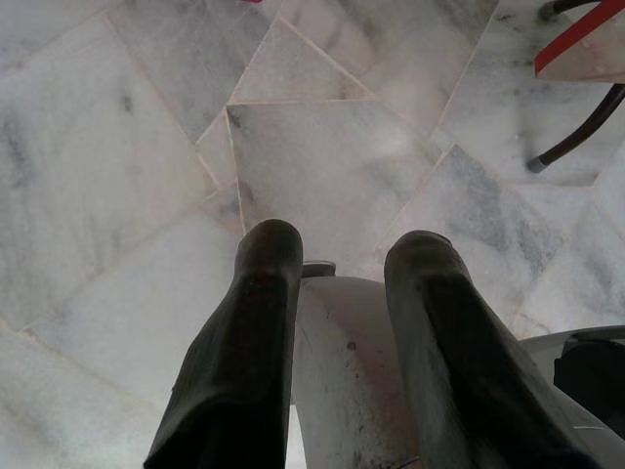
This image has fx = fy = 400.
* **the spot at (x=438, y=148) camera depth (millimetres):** 680
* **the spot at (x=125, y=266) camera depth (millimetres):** 606
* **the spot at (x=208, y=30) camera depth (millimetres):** 629
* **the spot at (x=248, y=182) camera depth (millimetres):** 631
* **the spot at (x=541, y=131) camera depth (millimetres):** 711
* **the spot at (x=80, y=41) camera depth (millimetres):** 604
